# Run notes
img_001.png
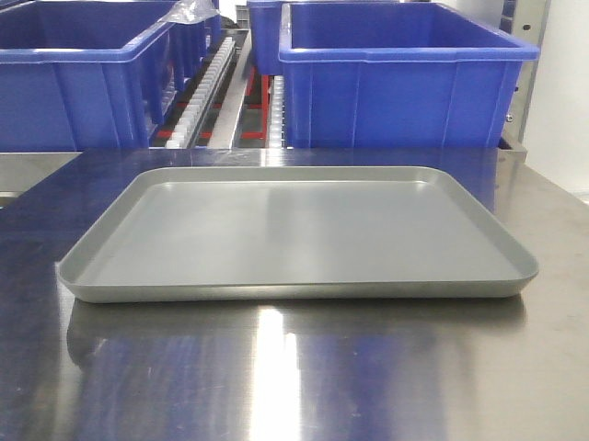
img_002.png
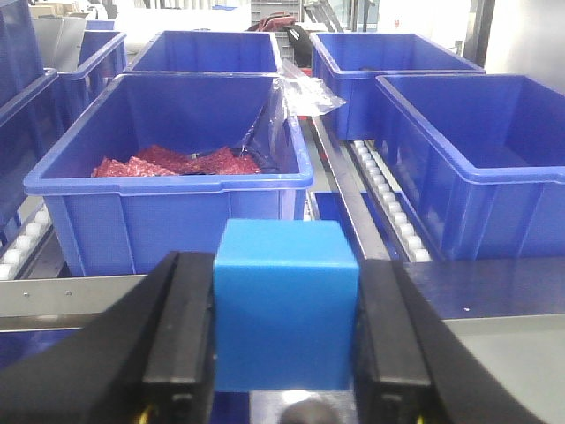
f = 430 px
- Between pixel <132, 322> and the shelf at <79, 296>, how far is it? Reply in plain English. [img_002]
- In the real scene, the shelf at <79, 296> and pixel <132, 322> are separated by 0.59 metres, point to point.
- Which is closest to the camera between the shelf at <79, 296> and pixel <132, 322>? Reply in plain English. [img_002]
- Of the shelf at <79, 296> and pixel <132, 322>, the one in front from the camera's view is pixel <132, 322>.
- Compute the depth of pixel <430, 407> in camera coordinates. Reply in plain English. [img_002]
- The depth of pixel <430, 407> is 0.07 metres.
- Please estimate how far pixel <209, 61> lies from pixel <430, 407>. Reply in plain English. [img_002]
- Straight-line distance, pixel <209, 61> to pixel <430, 407>: 1.32 metres.
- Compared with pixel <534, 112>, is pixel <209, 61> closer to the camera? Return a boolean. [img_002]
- false
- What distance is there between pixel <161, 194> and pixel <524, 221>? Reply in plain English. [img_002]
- distance from pixel <161, 194> to pixel <524, 221> is roughly 0.48 metres
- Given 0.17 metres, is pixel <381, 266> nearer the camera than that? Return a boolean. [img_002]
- true
